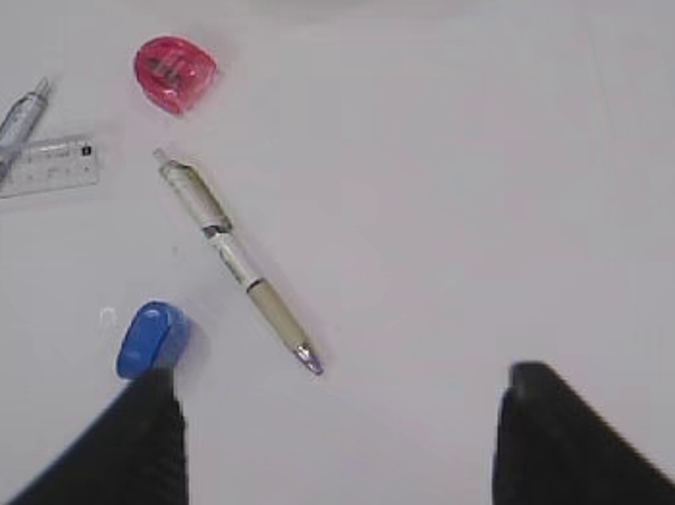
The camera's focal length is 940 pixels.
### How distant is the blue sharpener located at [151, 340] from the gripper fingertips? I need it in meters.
The gap is 0.329 meters.

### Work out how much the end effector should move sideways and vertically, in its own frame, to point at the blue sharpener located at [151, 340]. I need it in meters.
Go 0.080 meters left and 0.167 meters down.

